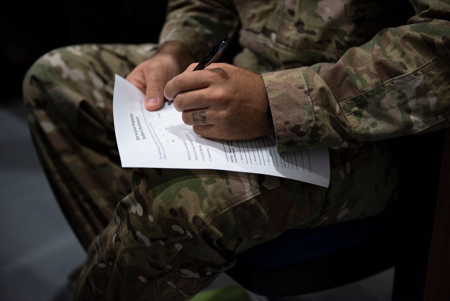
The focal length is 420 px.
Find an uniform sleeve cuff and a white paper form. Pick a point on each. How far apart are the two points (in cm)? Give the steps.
Uniform sleeve cuff: pixel (291, 110), depth ≈ 49.1 cm
White paper form: pixel (197, 150), depth ≈ 49.9 cm
Offset in the image plane ≈ 12.0 cm
Depth offset = 49.9 - 49.1 = 0.8 cm
Distance = √(offset in the image plane² + depth offset²) = √(12.0² + 0.8²) = 12.0 cm
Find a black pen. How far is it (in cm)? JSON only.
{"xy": [210, 56], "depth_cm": 51.8}
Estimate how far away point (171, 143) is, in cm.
50.5
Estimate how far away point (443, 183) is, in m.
0.524
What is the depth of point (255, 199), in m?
0.495
